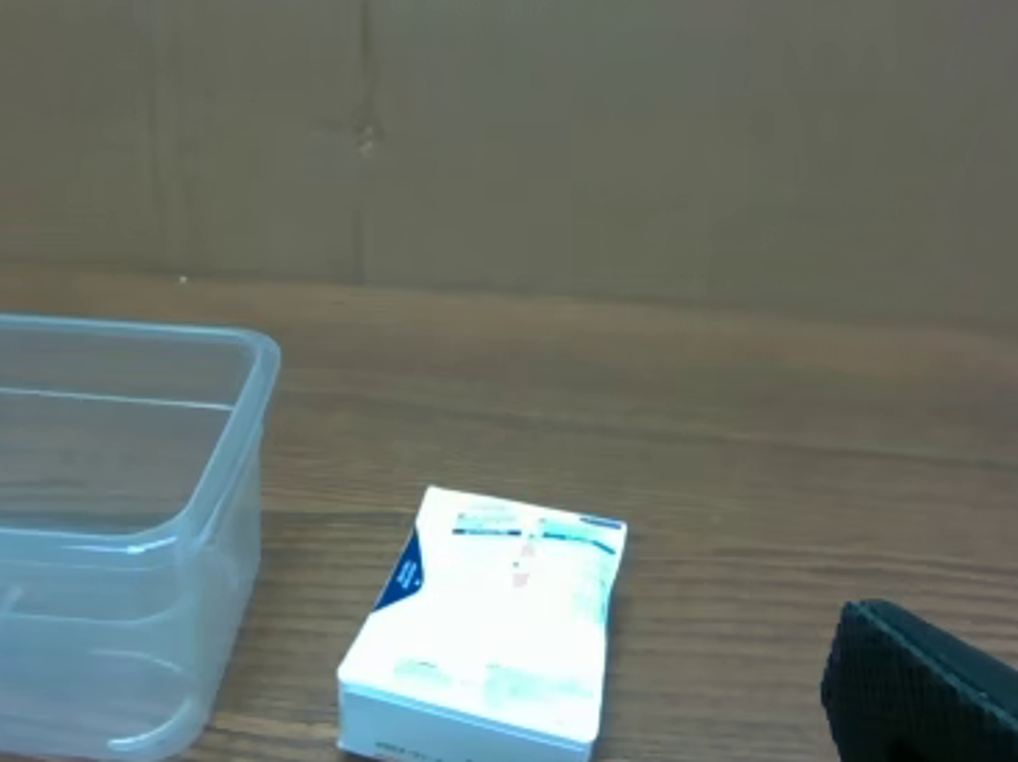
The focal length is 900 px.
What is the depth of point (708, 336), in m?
0.586
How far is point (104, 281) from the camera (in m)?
0.658
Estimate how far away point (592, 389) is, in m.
0.520
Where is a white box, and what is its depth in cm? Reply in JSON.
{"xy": [470, 671], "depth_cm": 28.1}
